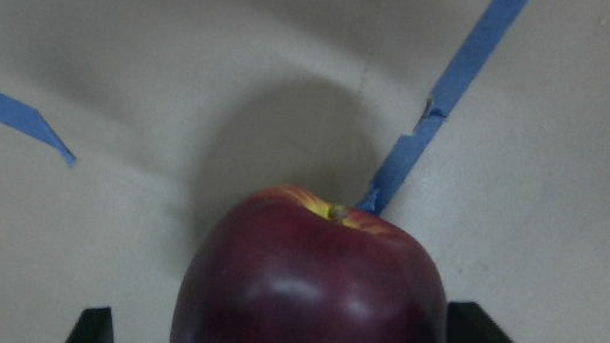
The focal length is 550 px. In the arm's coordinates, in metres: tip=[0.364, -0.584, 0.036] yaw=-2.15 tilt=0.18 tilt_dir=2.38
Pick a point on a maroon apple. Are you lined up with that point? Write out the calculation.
Maroon apple: pixel (310, 302)
Going straight down, the gripper lands at: (276, 316)
Error right in the picture ≈ 0.007 m
Error up in the picture ≈ 0.018 m
Picture right, in the arm's axes = (cos(yaw), sin(yaw)) = (cos(-2.15), sin(-2.15)) = (-0.547, -0.837)
Picture up, in the arm's axes = (-sin(yaw), cos(yaw)) = (0.837, -0.547)
Move = error right × picture right + error up × picture up = 0.007 × (-0.547, -0.837) + 0.018 × (0.837, -0.547) = (0.011, -0.016) m
New position = tip + move = (0.364, -0.584) + (0.011, -0.016) = (0.375, -0.600) m
Distance to move = √(0.011² + (-0.016)²) = 0.019 m
Lined up (within 0.02 m)? 0.019 < 0.02, so yes
